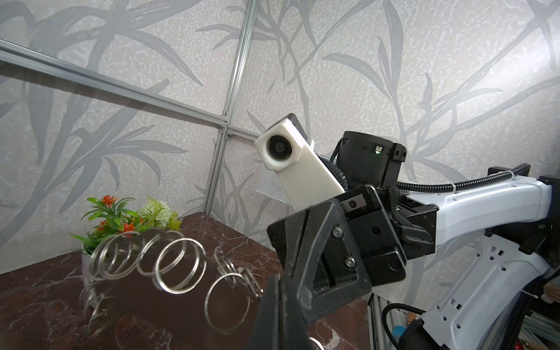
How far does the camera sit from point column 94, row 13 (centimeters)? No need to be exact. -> 41
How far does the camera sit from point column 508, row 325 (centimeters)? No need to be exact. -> 52
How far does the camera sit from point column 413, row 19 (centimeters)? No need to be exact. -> 60
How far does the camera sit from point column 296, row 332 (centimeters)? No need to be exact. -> 6
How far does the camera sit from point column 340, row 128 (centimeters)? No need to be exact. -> 69
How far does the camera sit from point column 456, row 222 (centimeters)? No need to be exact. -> 25
